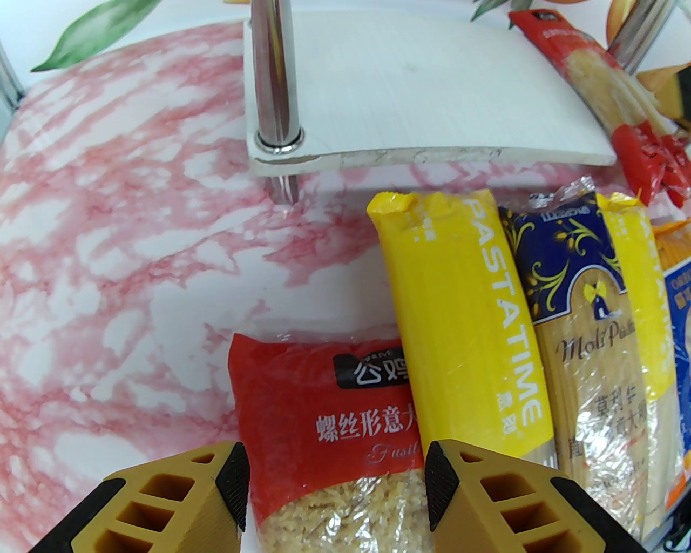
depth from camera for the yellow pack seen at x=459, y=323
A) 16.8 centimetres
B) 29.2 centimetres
A
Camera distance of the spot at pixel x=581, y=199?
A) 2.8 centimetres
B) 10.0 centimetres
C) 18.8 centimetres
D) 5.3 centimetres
C
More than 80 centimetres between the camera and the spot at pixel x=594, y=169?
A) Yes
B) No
B
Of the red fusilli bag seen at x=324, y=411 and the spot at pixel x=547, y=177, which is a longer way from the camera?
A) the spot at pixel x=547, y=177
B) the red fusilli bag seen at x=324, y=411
A
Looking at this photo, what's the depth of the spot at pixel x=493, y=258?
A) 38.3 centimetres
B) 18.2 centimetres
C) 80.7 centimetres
B
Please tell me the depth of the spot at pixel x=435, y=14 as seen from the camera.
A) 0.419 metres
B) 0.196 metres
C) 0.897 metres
A
